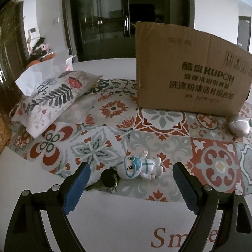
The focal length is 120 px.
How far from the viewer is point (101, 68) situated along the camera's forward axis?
0.433m

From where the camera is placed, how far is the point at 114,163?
14.7 centimetres

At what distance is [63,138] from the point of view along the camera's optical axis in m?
0.183

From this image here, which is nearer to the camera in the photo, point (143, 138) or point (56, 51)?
point (143, 138)

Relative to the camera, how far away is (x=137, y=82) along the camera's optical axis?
183mm

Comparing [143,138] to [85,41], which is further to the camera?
[85,41]

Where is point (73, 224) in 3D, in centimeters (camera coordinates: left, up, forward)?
(6.1, -11.0, 9.1)

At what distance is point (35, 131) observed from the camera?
15.7 centimetres

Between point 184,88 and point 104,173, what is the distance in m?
0.172

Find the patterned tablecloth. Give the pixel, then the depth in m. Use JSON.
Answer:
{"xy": [103, 120], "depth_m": 0.206}

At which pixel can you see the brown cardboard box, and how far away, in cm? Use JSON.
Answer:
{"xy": [189, 68], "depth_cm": 14.5}

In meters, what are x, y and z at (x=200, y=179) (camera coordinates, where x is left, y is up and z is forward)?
(-0.093, -0.067, 0.117)

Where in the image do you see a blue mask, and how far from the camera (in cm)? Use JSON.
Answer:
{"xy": [136, 163], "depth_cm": 11.8}

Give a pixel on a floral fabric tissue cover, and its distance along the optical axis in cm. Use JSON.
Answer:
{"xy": [49, 98], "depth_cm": 19.0}

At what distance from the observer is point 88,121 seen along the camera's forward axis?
20.8 centimetres

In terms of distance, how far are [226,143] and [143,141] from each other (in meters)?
0.149

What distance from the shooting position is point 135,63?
45.5 centimetres

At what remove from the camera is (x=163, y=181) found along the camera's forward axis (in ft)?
0.407

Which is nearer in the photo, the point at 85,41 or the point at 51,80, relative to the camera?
the point at 51,80

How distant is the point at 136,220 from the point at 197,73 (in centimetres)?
21.1

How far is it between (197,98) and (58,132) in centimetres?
25.6
